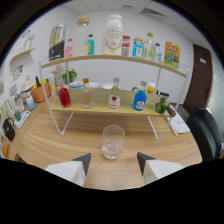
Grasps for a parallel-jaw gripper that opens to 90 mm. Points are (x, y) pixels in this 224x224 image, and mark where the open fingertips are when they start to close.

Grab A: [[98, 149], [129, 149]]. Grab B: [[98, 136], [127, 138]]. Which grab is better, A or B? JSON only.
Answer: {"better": "B", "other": "slips"}

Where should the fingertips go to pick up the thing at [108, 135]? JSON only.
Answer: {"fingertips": [[99, 136], [126, 139]]}

